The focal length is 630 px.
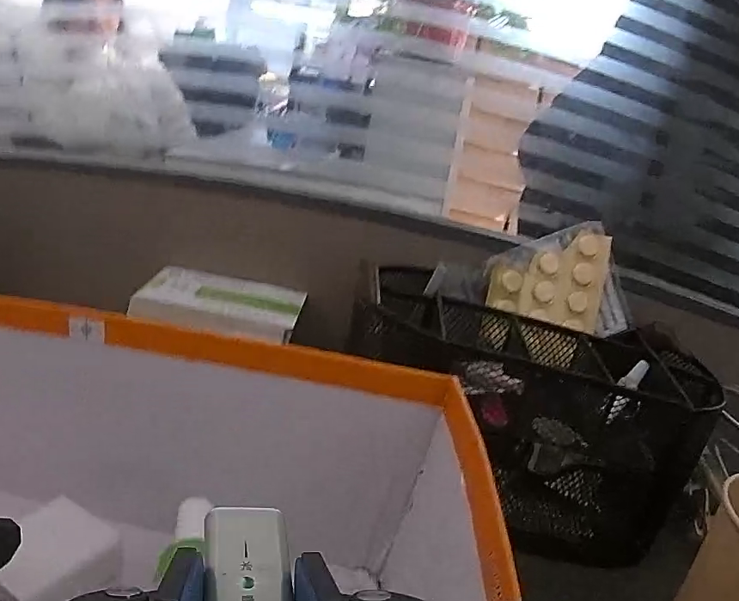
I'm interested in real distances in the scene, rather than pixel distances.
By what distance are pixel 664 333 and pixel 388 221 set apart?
0.179 metres

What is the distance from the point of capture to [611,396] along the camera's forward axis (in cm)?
29.3

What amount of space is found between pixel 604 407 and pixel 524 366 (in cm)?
4.9

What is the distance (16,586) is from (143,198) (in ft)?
0.837

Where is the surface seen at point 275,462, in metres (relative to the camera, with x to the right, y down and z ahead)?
(-0.037, 0.064, 0.247)

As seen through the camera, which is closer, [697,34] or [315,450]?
[315,450]

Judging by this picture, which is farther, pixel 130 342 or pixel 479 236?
pixel 479 236

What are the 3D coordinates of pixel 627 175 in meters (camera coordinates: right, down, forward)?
(0.159, -0.080, 0.367)

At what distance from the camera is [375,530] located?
0.260 m

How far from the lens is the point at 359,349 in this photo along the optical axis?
33.2 centimetres

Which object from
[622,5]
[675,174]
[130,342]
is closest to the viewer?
[130,342]

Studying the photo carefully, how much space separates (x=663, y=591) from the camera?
0.308 metres

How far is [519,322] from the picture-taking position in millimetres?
341

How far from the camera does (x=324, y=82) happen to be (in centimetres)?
36.2

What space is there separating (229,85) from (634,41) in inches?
9.58

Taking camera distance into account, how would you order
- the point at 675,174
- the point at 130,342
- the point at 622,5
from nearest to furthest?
1. the point at 130,342
2. the point at 622,5
3. the point at 675,174

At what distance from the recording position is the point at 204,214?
0.381 metres

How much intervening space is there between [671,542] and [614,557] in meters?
0.065

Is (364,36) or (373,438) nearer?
(373,438)

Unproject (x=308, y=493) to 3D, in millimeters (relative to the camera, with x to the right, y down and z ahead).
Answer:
(-24, 78, 253)

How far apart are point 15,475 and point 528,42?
35.4 cm

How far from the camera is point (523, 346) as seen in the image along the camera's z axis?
34.1cm

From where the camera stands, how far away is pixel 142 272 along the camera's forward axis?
39.3cm
